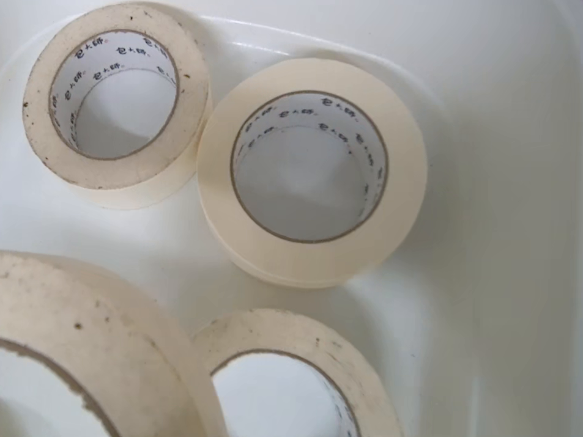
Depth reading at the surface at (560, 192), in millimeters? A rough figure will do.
About 191 mm
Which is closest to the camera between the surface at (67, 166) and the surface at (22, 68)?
The surface at (67, 166)
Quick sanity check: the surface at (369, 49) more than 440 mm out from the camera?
No
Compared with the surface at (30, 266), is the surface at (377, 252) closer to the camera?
No
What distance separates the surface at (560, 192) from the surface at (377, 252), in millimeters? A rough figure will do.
About 70 mm
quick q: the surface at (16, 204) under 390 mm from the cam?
Yes
